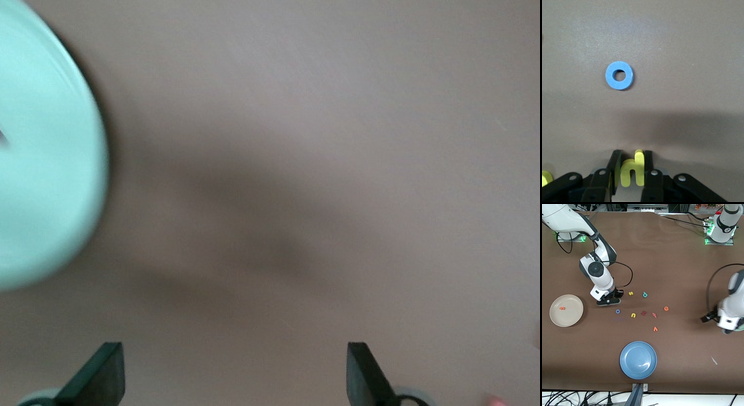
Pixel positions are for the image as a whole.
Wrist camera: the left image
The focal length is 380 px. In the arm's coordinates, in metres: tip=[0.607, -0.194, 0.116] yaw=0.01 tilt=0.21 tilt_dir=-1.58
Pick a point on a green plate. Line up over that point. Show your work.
Green plate: at (14, 164)
Where the gripper would land: (246, 243)
Offset right in the picture ≈ -0.157 m
Offset up in the picture ≈ 0.064 m
Picture right, in the arm's axes = (cos(yaw), sin(yaw)) = (cos(0.01), sin(0.01)) = (1.000, 0.010)
Picture up, in the arm's axes = (-sin(yaw), cos(yaw)) = (-0.010, 1.000)
Move = offset right × picture right + offset up × picture up = -0.157 × (1.000, 0.010) + 0.064 × (-0.010, 1.000) = (-0.158, 0.062) m
Target = tip + move = (0.607, -0.194) + (-0.158, 0.062) = (0.449, -0.132) m
Length of the move = √((-0.158)² + 0.062²) = 0.170 m
Lined up already (within 0.02 m)? 0.170 ≥ 0.02, so no
